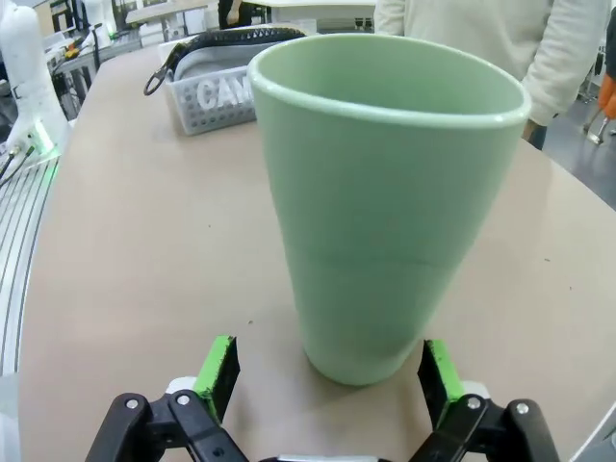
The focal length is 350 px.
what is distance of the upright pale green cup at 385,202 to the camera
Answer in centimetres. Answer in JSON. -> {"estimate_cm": 8.1}
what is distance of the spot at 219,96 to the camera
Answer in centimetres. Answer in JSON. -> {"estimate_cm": 37.6}
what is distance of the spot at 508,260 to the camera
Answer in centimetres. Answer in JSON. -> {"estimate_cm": 24.8}
